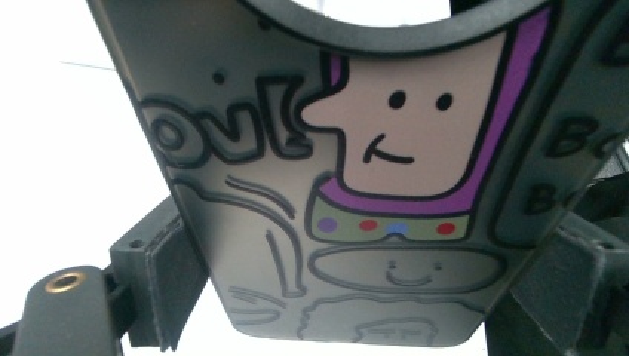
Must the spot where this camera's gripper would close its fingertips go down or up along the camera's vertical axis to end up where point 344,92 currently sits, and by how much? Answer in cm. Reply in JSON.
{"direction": "up", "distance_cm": 1.9}

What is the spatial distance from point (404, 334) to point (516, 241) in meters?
0.05

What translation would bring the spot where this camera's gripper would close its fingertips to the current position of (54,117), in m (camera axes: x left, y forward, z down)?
(0.224, 0.149, -0.057)

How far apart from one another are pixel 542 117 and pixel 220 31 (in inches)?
1.68

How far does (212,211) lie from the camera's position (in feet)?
0.20

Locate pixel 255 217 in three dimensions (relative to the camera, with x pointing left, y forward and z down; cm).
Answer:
(1.1, 6.2, 0.7)

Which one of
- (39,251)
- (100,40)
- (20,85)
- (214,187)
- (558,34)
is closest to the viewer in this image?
(558,34)

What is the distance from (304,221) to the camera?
0.06m

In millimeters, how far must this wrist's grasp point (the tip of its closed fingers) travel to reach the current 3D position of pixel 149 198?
162

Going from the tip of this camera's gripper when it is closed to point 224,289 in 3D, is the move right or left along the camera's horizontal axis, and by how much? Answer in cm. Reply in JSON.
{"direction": "left", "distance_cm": 3.3}

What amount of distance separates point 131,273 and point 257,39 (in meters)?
0.05

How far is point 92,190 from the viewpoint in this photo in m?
0.22

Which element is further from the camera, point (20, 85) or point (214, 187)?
point (20, 85)

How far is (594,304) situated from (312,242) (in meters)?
0.05

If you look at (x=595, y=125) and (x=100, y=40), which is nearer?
(x=595, y=125)

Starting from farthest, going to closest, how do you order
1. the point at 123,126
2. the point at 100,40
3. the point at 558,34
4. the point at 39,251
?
the point at 100,40 → the point at 123,126 → the point at 39,251 → the point at 558,34

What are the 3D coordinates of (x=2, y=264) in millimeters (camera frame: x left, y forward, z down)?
(184, 189, 51)

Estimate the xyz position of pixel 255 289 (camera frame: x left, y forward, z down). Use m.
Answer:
(0.015, 0.083, 0.029)

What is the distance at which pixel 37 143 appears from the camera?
0.806 ft

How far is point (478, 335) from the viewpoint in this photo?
16.7 cm

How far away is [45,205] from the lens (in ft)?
0.70

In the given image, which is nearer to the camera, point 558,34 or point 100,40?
point 558,34

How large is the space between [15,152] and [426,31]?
1.025 ft

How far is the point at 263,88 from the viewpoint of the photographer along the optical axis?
0.140ft

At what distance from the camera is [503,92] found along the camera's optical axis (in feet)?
0.13

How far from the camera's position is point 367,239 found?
64 mm

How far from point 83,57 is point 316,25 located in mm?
364
